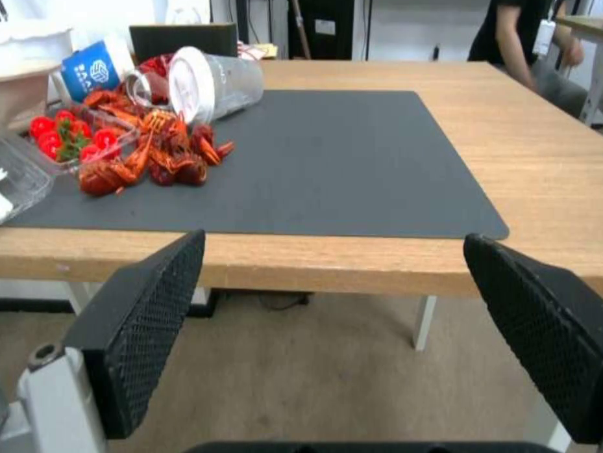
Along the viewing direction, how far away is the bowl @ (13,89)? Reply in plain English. The distance between the lens and the bowl @ (13,89) is 43 centimetres.
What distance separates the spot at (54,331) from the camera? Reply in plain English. In camera coordinates, the spot at (54,331) has a depth of 119 centimetres.
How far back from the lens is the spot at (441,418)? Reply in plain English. By my estimate, the spot at (441,418) is 95 centimetres from the camera.
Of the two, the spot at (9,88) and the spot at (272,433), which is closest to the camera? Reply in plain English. Of the spot at (9,88) and the spot at (272,433), the lower depth value goes to the spot at (9,88).
